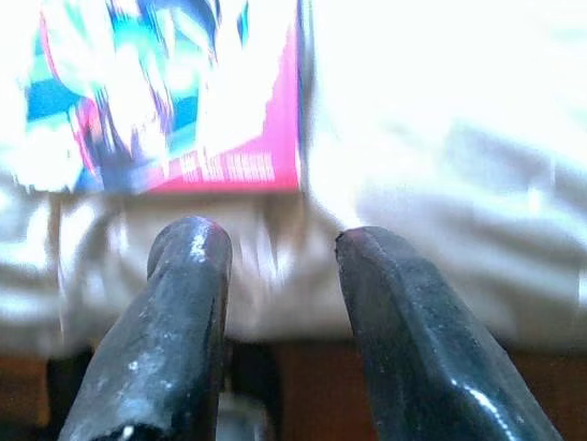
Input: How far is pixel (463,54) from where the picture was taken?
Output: 9.2 in.
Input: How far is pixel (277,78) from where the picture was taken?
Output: 9.0 in.
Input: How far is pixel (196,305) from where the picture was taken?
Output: 2.5 in.
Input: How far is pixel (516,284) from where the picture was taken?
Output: 9.4 in.
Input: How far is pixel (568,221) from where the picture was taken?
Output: 8.9 in.
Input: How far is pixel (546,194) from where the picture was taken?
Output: 8.9 in.
